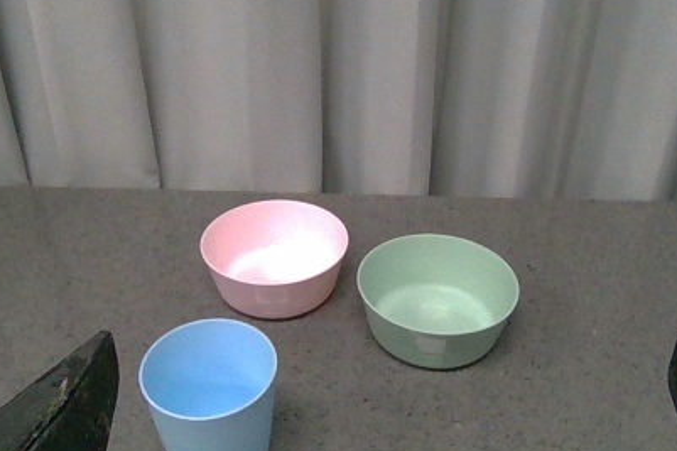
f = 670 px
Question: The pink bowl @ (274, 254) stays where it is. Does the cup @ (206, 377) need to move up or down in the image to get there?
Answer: up

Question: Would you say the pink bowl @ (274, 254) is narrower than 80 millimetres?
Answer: no

